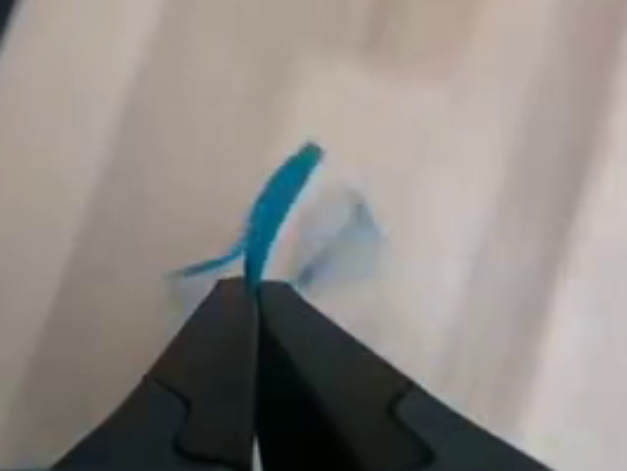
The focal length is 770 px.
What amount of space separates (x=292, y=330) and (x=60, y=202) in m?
0.152

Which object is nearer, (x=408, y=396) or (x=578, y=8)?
(x=408, y=396)

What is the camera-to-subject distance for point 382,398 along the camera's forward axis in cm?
7.4

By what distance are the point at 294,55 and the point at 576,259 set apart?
10.0cm

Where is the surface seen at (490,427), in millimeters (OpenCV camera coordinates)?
(48, 53, 229)

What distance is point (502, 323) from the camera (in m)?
0.231

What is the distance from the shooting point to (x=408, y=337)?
0.228 metres

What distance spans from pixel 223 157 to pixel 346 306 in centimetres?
5.6

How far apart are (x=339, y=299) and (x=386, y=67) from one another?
2.78 inches

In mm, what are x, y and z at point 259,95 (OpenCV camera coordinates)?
(-17, -42, 230)

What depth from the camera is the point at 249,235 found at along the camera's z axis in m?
0.223

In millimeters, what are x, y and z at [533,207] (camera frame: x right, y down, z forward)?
(62, -9, 235)

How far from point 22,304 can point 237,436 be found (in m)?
0.173

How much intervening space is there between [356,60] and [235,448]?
18.5cm

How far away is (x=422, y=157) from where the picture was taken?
233 millimetres

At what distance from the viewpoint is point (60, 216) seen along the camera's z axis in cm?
22.1

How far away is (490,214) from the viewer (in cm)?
23.4

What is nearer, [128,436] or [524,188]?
[128,436]

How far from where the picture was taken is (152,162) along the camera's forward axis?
8.85 inches

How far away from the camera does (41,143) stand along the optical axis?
0.728 ft

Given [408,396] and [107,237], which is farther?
[107,237]
